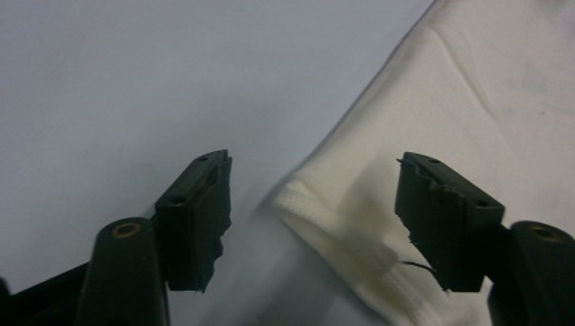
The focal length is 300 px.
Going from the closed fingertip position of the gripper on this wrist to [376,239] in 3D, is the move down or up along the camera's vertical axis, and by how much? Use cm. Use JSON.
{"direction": "down", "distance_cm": 2.8}

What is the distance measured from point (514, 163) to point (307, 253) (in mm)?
110

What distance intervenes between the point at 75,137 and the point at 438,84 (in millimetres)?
173

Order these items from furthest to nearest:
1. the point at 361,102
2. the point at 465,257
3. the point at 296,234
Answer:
the point at 361,102, the point at 296,234, the point at 465,257

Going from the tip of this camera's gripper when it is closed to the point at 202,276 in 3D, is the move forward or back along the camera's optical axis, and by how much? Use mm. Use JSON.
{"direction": "back", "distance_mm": 39}

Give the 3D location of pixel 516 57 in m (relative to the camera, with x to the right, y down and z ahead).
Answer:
(0.135, -0.062, 0.172)

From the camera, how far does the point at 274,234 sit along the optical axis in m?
0.113

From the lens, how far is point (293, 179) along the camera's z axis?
4.80 inches

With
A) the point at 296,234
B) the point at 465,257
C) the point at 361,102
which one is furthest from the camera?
the point at 361,102

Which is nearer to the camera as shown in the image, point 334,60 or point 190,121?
point 190,121

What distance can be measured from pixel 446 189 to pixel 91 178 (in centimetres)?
12.2

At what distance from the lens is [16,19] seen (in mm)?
140

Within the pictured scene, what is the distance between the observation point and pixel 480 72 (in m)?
0.163

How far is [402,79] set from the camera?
153 millimetres

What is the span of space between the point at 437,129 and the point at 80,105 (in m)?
0.162

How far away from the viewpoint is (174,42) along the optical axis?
0.145 meters

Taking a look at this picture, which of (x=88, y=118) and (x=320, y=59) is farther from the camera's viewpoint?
(x=320, y=59)

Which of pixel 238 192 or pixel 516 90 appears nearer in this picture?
pixel 238 192

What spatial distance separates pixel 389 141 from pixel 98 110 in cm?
12.9

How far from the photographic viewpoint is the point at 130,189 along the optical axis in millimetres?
113

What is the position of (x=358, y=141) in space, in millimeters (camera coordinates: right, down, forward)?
(32, -10, 133)

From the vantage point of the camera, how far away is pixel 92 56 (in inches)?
5.36

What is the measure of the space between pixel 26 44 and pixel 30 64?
0.042ft

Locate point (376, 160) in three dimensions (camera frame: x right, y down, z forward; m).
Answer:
(0.039, -0.001, 0.130)

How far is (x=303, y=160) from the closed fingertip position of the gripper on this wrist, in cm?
1.5

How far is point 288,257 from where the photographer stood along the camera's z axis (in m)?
0.110

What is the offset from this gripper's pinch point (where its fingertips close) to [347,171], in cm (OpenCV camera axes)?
(1.6, 0.2, 1.5)
